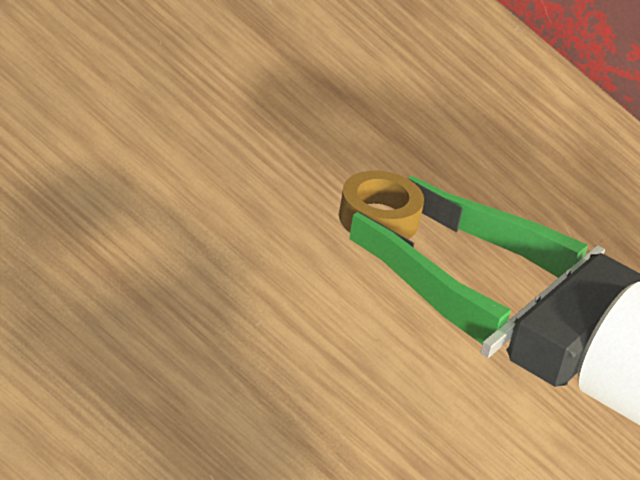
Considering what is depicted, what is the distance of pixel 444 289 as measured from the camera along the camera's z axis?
0.850m

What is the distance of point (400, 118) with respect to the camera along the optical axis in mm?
1131

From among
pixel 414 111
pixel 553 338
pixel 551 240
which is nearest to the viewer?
pixel 553 338

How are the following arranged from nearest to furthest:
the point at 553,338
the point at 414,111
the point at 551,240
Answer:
the point at 553,338 → the point at 551,240 → the point at 414,111

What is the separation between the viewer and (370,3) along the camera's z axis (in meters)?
1.150

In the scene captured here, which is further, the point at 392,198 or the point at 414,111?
the point at 414,111

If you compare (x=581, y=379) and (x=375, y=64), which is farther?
(x=375, y=64)

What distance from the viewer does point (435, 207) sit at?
0.925 metres

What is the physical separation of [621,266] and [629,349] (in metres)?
0.083

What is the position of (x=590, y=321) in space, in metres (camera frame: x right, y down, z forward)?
(0.150, 0.045, 0.832)

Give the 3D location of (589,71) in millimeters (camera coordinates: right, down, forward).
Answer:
(386, -242, 2155)

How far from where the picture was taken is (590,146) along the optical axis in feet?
3.778

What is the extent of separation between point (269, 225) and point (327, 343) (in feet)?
0.314

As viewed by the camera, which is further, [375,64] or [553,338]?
[375,64]

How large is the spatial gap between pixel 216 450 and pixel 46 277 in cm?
17.0

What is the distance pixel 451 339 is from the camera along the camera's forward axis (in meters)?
1.096

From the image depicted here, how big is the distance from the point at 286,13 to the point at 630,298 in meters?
0.423

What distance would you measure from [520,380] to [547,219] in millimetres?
125

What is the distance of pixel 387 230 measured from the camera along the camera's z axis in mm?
884

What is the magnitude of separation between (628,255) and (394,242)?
0.322 metres

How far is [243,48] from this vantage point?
112.4cm

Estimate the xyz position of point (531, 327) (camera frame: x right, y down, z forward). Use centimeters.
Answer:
(11.6, 4.8, 82.1)

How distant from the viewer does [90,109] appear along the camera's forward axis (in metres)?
1.092
